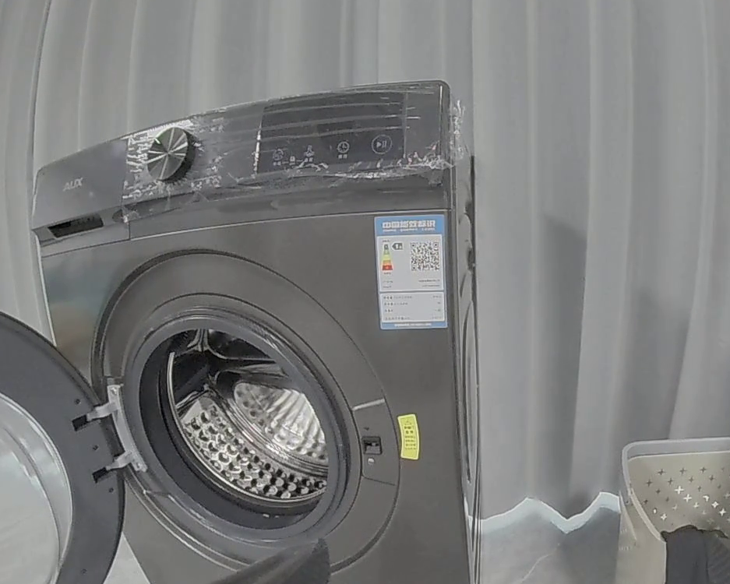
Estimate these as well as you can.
1. Estimate how far from the lens pixel <622, 297> is. Use cm.
76.0 centimetres
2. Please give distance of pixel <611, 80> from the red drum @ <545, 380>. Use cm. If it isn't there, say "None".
None
